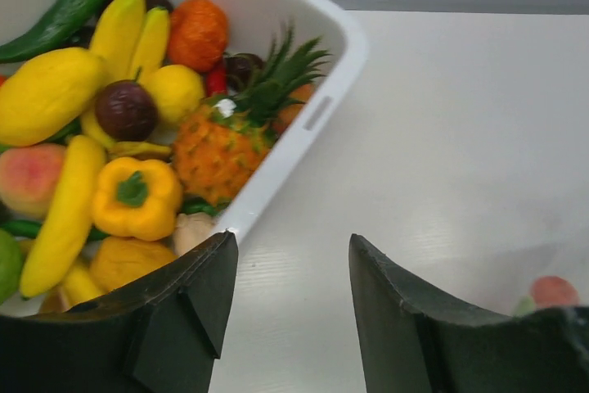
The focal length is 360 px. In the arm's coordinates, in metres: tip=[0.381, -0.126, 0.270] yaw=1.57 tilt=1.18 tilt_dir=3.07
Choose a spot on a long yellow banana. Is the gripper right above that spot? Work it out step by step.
Long yellow banana: pixel (66, 217)
Where the gripper would land: (261, 281)
Offset right in the image: about -0.173 m
Offset up in the image: about 0.043 m
Image right, in the arm's axes = (cos(yaw), sin(yaw)) = (cos(1.57), sin(1.57)) = (0.001, 1.000)
Image up, in the arm's axes = (-sin(yaw), cos(yaw)) = (-1.000, 0.001)
Move = offset right * image right + offset up * image up = -0.173 * (0.001, 1.000) + 0.043 * (-1.000, 0.001) = (-0.043, -0.173) m
Goal = tip + move = (0.381, -0.126) + (-0.043, -0.173) = (0.338, -0.299) m
Distance to move = sqrt((-0.043)^2 + (-0.173)^2) = 0.178 m
Lined up (within 0.02 m)? 0.178 >= 0.02, so no
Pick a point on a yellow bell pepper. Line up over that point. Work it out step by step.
Yellow bell pepper: pixel (136, 196)
Where the gripper would land: (261, 281)
Offset right in the image: about -0.115 m
Offset up in the image: about 0.061 m
Image right, in the arm's axes = (cos(yaw), sin(yaw)) = (cos(1.57), sin(1.57)) = (0.001, 1.000)
Image up, in the arm's axes = (-sin(yaw), cos(yaw)) = (-1.000, 0.001)
Move = offset right * image right + offset up * image up = -0.115 * (0.001, 1.000) + 0.061 * (-1.000, 0.001) = (-0.061, -0.115) m
Goal = tip + move = (0.381, -0.126) + (-0.061, -0.115) = (0.320, -0.241) m
Distance to move = sqrt((-0.061)^2 + (-0.115)^2) = 0.130 m
Already lined up (within 0.02 m)? 0.130 >= 0.02, so no
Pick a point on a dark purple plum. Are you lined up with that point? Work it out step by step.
Dark purple plum: pixel (126, 109)
Where the gripper would land: (261, 281)
Offset right in the image: about -0.134 m
Offset up in the image: about 0.143 m
Image right, in the arm's axes = (cos(yaw), sin(yaw)) = (cos(1.57), sin(1.57)) = (0.001, 1.000)
Image up, in the arm's axes = (-sin(yaw), cos(yaw)) = (-1.000, 0.001)
Move = offset right * image right + offset up * image up = -0.134 * (0.001, 1.000) + 0.143 * (-1.000, 0.001) = (-0.143, -0.134) m
Goal = tip + move = (0.381, -0.126) + (-0.143, -0.134) = (0.238, -0.260) m
Distance to move = sqrt((-0.143)^2 + (-0.134)^2) = 0.196 m
Lined up (within 0.02 m)? 0.196 >= 0.02, so no
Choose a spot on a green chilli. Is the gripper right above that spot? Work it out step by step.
Green chilli: pixel (40, 33)
Where the gripper would land: (261, 281)
Offset right in the image: about -0.233 m
Offset up in the image: about 0.230 m
Image right, in the arm's axes = (cos(yaw), sin(yaw)) = (cos(1.57), sin(1.57)) = (0.001, 1.000)
Image up, in the arm's axes = (-sin(yaw), cos(yaw)) = (-1.000, 0.001)
Move = offset right * image right + offset up * image up = -0.233 * (0.001, 1.000) + 0.230 * (-1.000, 0.001) = (-0.230, -0.233) m
Goal = tip + move = (0.381, -0.126) + (-0.230, -0.233) = (0.151, -0.359) m
Distance to move = sqrt((-0.230)^2 + (-0.233)^2) = 0.327 m
Lined up (within 0.02 m)? 0.327 >= 0.02, so no
